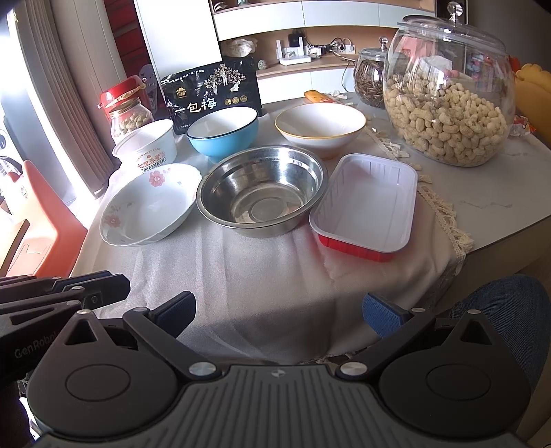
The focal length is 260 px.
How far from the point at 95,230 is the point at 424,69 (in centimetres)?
65.5

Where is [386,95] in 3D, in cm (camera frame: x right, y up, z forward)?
(20.2, 25.7, 40.1)

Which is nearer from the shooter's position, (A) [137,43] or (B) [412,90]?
(B) [412,90]

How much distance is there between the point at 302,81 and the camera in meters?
1.594

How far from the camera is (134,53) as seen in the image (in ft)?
4.236

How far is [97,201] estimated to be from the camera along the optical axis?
125.7cm

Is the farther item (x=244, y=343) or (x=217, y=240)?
(x=217, y=240)

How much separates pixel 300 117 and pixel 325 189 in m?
0.222

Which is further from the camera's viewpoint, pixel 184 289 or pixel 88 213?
pixel 88 213

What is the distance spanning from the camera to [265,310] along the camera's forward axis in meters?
0.266

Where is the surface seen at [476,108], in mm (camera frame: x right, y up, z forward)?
(309, 195, 275)

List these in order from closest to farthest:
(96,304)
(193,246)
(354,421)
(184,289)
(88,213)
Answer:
(354,421)
(96,304)
(184,289)
(193,246)
(88,213)

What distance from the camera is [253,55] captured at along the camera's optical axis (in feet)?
5.155

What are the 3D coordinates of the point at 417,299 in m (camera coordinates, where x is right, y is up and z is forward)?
(0.170, -0.081, 0.275)

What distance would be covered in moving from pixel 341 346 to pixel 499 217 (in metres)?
0.314

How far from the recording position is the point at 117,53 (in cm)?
110.8

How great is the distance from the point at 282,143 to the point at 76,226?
2.377 feet

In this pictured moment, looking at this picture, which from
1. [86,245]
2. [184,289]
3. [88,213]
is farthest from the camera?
[88,213]

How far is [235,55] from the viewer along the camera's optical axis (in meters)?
1.467

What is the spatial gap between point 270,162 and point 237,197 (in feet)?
0.240

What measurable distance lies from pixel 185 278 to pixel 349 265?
199mm

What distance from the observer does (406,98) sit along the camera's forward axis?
344 millimetres

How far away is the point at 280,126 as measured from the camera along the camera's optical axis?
15.94 inches
